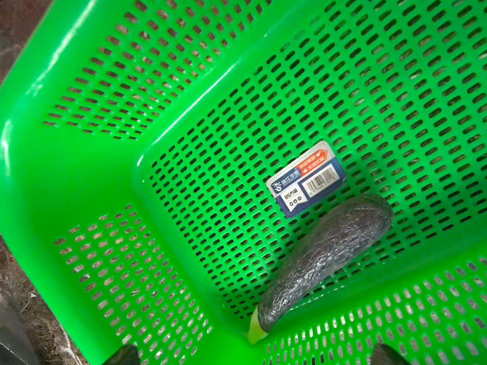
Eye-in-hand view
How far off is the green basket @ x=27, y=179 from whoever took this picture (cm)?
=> I'd estimate 15.9 cm.
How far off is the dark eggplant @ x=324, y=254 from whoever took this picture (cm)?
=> I'd estimate 17.5 cm.
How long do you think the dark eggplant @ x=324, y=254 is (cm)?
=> 12.5 cm.
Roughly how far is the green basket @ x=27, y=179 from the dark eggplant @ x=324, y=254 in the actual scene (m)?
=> ~0.201 m
